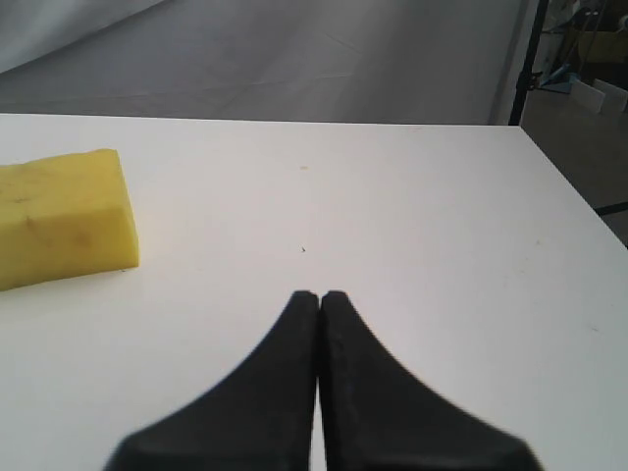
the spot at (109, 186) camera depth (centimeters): 39.9
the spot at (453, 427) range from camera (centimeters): 6.1
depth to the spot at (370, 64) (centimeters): 110.7
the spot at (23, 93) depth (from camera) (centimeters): 108.8
